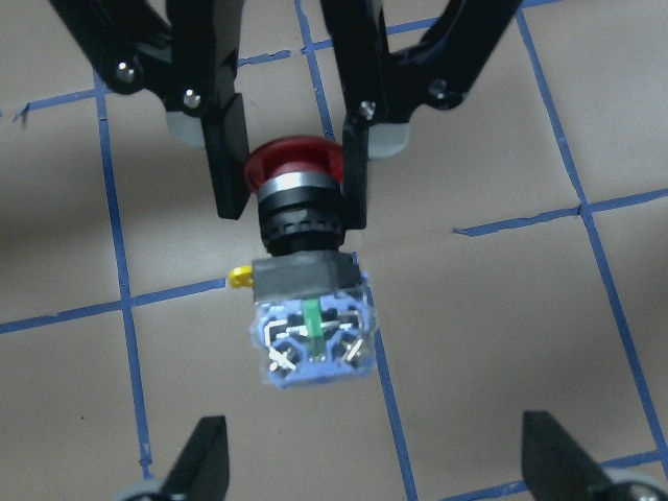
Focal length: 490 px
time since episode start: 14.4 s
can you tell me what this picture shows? a dark gripper holds a red, silver and black part with a clear bluish end above a pale surface marked with a grid of blue lines.
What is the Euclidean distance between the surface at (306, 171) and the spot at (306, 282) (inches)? 1.6
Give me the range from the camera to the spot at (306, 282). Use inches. 6.7
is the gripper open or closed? it's closed around something.
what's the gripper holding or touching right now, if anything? a round red, silver and black part
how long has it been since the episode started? it's been 14.4 s since the episode started.
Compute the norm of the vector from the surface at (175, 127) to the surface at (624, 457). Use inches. 19.4
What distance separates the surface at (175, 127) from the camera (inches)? 6.3
